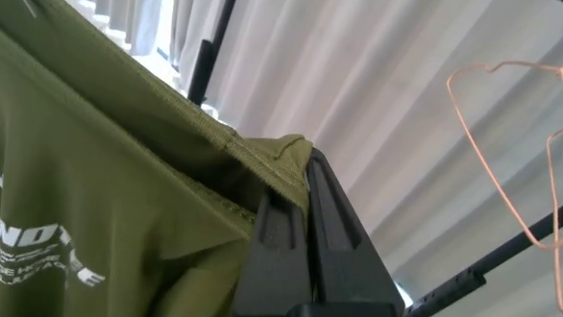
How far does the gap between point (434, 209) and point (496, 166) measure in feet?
0.841

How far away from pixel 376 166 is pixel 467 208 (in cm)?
34.8

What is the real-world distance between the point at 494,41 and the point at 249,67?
3.282 ft

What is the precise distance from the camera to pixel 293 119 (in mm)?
1462

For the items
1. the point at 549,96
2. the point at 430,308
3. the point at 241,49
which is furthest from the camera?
the point at 241,49

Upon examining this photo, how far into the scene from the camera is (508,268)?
106.6 centimetres

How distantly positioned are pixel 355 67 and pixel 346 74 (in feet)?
0.154

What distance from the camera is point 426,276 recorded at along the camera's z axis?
1.263 m

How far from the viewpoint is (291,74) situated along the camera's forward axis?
55.47 inches

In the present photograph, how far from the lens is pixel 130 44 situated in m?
1.915

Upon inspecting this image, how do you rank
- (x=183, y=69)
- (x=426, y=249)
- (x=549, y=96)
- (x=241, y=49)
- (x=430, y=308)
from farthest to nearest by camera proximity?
(x=183, y=69) > (x=241, y=49) > (x=426, y=249) > (x=549, y=96) > (x=430, y=308)

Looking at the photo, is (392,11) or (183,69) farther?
(183,69)

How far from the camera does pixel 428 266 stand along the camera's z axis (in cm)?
124.2

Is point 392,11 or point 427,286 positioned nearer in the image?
point 392,11

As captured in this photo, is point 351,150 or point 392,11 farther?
point 351,150

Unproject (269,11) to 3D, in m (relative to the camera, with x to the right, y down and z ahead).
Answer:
(-0.054, -0.650, 1.368)

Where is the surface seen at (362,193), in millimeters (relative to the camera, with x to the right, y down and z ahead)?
(346, 150, 1342)

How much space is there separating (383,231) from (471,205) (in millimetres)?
360

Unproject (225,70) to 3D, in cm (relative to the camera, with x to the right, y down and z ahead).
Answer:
(-30.0, -46.7, 164.2)

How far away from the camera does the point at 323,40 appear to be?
1262mm

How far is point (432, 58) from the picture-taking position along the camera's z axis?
1040 millimetres

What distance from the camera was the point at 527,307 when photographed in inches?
41.91

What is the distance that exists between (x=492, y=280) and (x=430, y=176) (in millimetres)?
425
